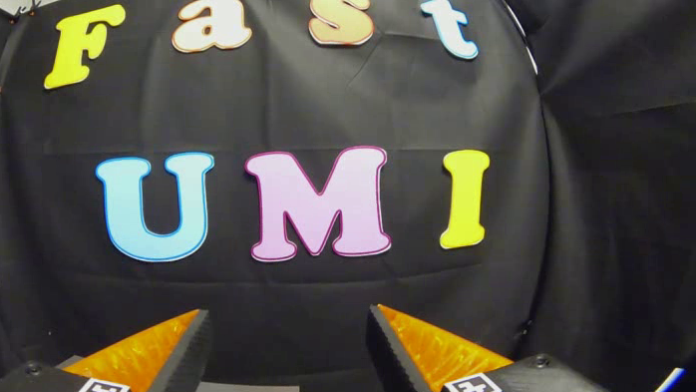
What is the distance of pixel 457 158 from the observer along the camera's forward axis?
88.6cm

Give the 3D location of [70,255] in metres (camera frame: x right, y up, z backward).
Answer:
(-0.810, -0.233, -0.676)

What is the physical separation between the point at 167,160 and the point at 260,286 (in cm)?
46.2

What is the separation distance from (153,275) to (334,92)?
0.770 meters

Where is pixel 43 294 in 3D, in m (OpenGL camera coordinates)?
(-0.969, -0.419, -0.641)

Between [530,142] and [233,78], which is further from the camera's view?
[530,142]

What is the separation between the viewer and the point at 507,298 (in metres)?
0.910

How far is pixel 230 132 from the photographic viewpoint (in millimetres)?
788

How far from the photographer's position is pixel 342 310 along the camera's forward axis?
830 mm

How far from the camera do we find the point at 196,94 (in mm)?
771

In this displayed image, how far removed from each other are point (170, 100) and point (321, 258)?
2.135ft

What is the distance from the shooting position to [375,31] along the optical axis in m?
0.870

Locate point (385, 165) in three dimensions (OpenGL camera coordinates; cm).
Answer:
(10.1, 9.3, -85.2)

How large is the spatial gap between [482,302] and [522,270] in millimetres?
184

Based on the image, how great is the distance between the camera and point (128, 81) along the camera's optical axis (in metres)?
0.723

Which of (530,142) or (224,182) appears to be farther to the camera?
(530,142)

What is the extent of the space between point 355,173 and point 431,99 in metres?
0.345

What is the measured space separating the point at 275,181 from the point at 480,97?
69.4cm

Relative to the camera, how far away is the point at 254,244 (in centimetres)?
79.0

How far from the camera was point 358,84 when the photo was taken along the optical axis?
0.850 meters
